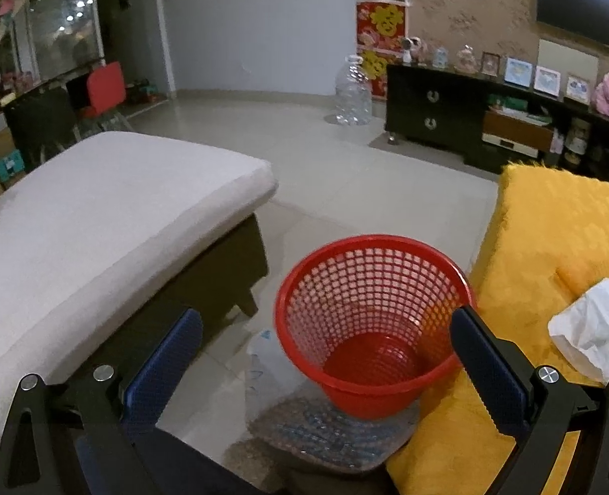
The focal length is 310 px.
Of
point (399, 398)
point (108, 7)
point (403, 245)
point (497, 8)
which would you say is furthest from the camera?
point (108, 7)

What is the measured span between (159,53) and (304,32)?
215.1cm

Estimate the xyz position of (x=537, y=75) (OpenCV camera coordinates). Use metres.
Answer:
(1.023, -0.744, 0.902)

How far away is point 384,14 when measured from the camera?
4.629 feet

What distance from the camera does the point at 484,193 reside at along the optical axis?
3.704 ft

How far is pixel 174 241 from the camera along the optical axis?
1.369 feet

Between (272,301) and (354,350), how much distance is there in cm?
41.1

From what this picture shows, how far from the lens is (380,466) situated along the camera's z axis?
0.32 m

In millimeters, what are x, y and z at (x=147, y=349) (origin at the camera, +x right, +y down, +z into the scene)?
(-47, 31, 80)

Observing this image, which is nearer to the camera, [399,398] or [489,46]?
[399,398]

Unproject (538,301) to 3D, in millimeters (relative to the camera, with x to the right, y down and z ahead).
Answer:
(271, 69, 280)

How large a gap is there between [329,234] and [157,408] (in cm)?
96.8

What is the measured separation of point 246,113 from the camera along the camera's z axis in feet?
7.19

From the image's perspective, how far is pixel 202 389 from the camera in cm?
64.1

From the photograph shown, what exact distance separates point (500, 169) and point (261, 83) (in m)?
2.01

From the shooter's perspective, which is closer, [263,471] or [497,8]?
[263,471]

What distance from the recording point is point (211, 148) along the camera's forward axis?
0.59m

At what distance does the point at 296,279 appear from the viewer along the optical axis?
34.6 centimetres

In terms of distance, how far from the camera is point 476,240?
93.3cm

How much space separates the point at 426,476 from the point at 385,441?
171 millimetres

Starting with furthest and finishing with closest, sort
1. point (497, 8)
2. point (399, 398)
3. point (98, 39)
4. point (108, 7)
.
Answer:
point (108, 7), point (98, 39), point (497, 8), point (399, 398)

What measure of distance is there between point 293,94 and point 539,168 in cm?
209.0

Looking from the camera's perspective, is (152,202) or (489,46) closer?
(152,202)
